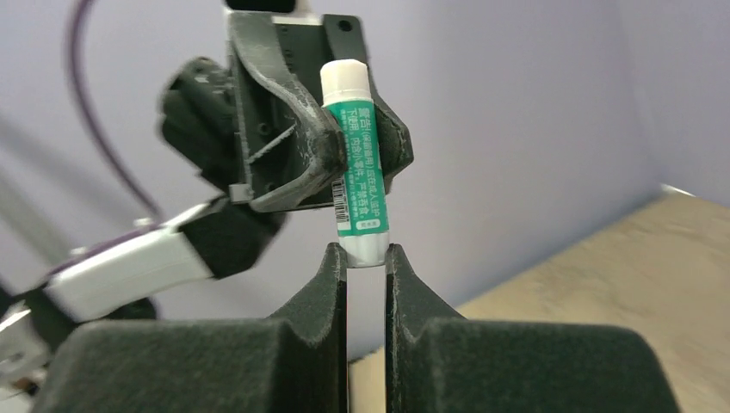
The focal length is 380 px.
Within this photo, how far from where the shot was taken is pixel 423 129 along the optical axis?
65.9cm

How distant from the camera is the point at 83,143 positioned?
0.616 m

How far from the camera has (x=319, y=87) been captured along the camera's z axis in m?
0.197

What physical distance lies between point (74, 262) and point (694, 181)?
913mm

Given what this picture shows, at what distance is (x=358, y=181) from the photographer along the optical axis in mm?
132

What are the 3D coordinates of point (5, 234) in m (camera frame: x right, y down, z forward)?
(-0.640, 0.040, 0.646)

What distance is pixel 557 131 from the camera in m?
0.676

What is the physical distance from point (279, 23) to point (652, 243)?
67.8cm

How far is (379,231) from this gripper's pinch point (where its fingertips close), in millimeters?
23

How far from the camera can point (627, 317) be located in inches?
20.73

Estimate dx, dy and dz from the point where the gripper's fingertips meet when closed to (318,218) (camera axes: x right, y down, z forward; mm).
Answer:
(-99, -14, 556)

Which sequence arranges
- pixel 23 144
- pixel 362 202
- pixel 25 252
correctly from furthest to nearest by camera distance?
pixel 25 252 > pixel 23 144 > pixel 362 202

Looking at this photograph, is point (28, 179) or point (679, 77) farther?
point (28, 179)

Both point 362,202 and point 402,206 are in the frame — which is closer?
point 362,202

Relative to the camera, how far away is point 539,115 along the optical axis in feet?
2.182

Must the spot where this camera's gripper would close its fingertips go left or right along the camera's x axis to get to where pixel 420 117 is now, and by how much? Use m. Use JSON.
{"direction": "right", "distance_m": 0.087}

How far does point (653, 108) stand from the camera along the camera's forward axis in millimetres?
653

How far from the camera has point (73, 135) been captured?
61.1 cm

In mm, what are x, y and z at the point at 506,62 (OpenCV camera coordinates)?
(228, -253, 630)

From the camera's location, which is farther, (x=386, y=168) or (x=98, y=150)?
(x=98, y=150)

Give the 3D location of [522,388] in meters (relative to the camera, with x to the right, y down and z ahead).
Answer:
(0.012, 0.015, 0.031)

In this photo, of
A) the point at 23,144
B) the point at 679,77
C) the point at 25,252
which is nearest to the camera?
the point at 679,77

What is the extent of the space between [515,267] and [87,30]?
0.849 metres

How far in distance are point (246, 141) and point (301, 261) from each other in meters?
0.577

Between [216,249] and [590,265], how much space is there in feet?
2.014

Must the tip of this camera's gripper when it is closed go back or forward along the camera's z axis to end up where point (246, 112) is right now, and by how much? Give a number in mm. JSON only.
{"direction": "forward", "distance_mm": 33}
